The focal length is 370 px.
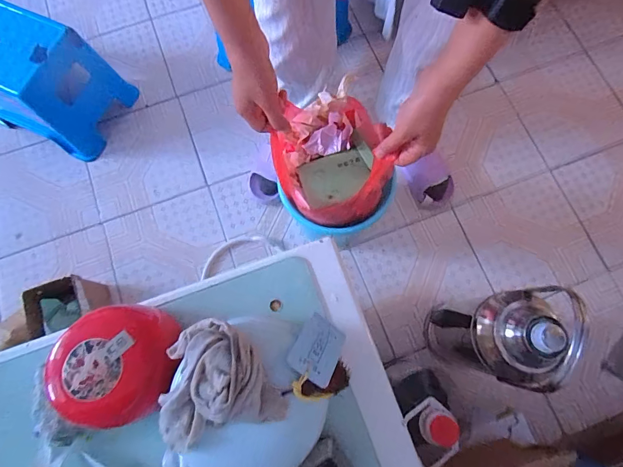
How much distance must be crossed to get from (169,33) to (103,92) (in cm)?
31.9

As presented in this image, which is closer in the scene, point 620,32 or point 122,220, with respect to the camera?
point 122,220

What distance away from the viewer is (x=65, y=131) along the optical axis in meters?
0.909

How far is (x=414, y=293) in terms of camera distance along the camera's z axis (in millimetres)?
916

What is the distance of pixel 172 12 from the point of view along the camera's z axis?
44.19 inches

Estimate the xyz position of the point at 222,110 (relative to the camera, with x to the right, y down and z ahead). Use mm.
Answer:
(-258, -356, 1060)

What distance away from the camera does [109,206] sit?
980 mm

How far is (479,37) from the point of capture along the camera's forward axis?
0.375 meters

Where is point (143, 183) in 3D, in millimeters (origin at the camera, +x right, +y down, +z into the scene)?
(-457, -137, 996)

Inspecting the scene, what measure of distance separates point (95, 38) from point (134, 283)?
0.749 m

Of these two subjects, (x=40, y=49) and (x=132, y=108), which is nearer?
(x=40, y=49)

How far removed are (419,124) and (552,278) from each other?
2.355 ft

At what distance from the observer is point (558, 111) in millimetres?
1035

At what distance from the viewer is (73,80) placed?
86.6 cm

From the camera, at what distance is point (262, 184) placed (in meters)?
0.950

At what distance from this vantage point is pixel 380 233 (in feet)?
3.184

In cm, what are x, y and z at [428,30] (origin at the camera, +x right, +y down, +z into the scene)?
(20.1, -35.0, 63.3)

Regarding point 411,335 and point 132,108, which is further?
point 132,108

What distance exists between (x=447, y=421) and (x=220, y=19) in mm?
620

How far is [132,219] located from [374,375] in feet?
2.546

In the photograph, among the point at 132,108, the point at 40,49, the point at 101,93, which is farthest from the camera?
the point at 132,108

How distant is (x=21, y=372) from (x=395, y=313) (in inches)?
28.65

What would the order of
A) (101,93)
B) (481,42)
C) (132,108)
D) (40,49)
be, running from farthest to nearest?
(132,108)
(101,93)
(40,49)
(481,42)
